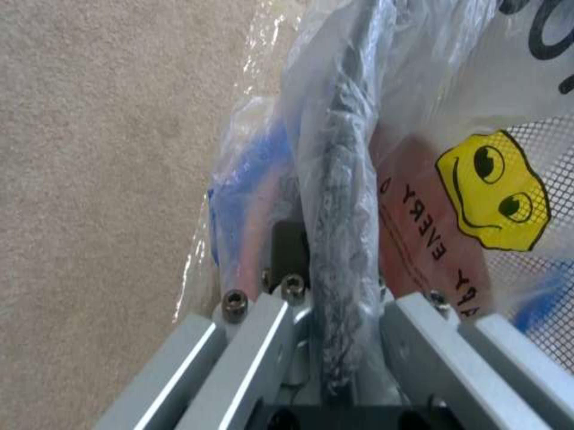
Relative to the camera, pixel <190, 290> sits at a depth of thirty-six centimetres.
The photo places pixel <212, 87> at a depth of forty-one centimetres.
From the lens, pixel <500, 280> is about twenty centimetres away.
Pixel <495, 55> and pixel <144, 136> differ in depth, and the closer of them is pixel <495, 55>.
